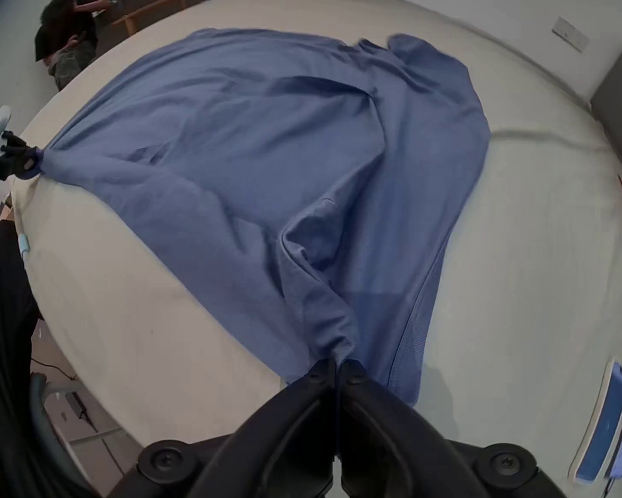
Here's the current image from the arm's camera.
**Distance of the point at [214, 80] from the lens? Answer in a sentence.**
The point at [214, 80] is at a depth of 26.5 cm.

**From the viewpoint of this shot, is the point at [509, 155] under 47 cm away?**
Yes

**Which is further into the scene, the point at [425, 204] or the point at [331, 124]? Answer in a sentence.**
Of the pair the point at [425, 204] and the point at [331, 124], the one farther out is the point at [331, 124].

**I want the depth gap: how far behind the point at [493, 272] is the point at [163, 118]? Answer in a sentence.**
The distance from the camera to the point at [163, 118] minus the distance to the point at [493, 272] comes out to 9.0 cm.

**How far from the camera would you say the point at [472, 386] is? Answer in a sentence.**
From the lens, the point at [472, 386] is about 12.8 cm away.

